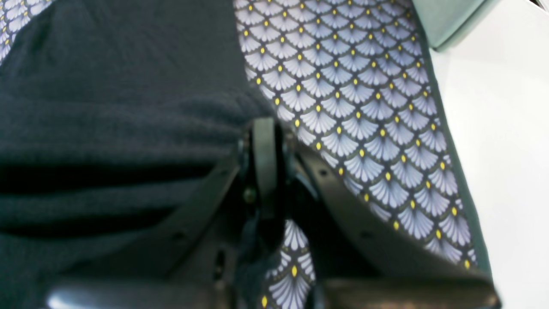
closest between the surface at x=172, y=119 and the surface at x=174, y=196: surface at x=174, y=196
